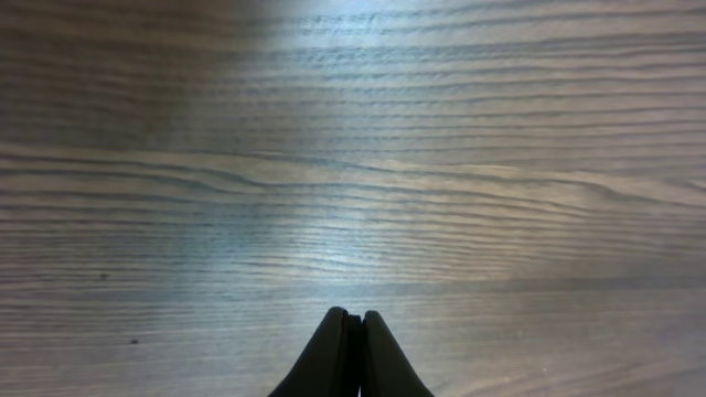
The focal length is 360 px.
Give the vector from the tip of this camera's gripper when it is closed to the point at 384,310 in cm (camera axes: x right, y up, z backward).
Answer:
(1.8, -3.1, -11.4)

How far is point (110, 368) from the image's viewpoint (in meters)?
0.188

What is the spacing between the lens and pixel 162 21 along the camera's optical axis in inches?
4.91

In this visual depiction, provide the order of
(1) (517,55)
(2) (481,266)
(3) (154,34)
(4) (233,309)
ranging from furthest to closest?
(2) (481,266) → (4) (233,309) → (1) (517,55) → (3) (154,34)

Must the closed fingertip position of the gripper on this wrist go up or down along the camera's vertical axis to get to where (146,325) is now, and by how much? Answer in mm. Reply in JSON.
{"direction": "down", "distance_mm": 31}

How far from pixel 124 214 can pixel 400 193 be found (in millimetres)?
124

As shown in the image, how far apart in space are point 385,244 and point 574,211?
11.3 cm

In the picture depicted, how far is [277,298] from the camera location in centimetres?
18.9

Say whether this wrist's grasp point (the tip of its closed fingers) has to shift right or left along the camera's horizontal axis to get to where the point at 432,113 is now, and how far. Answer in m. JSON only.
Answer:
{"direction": "right", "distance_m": 0.036}

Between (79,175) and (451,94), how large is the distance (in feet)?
0.519

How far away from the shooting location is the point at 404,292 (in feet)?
0.677

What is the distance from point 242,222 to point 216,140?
0.130 ft

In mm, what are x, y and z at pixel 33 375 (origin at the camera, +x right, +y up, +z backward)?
(-163, -89, -180)

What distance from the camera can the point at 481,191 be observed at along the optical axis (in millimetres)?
185

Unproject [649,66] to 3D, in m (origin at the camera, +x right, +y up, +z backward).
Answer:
(0.144, 0.065, -0.173)

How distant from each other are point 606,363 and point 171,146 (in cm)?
34.8

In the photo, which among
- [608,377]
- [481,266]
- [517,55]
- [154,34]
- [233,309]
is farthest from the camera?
[608,377]

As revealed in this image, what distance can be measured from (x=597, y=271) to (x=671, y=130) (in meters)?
0.095

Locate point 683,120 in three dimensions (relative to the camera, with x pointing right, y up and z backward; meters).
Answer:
(0.178, 0.042, -0.192)

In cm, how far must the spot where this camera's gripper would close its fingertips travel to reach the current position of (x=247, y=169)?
8.8

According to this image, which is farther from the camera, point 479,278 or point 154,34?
point 479,278

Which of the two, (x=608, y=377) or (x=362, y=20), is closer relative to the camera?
(x=362, y=20)

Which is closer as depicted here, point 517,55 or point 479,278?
point 517,55

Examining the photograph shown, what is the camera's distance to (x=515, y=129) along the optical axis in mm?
173

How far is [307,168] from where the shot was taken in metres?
0.160

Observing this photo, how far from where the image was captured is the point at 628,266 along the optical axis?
0.238 meters

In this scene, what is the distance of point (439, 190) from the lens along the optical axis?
180 mm
